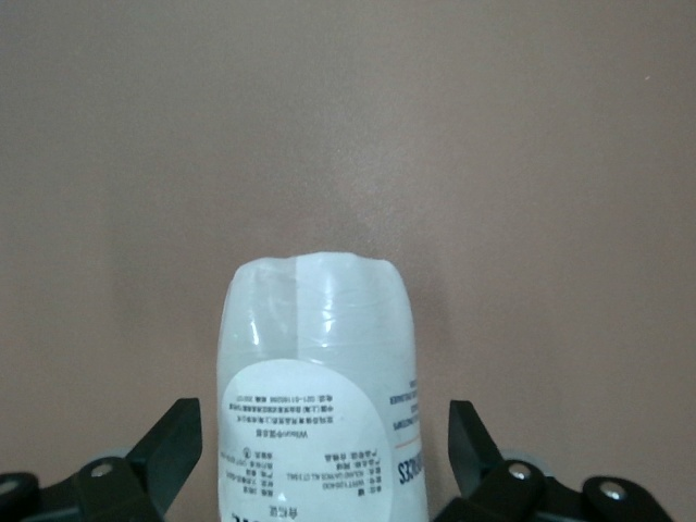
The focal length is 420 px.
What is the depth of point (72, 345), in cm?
20.4
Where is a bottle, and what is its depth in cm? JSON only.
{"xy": [318, 390], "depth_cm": 12.9}
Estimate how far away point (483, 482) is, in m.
0.101
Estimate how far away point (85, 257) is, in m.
0.212
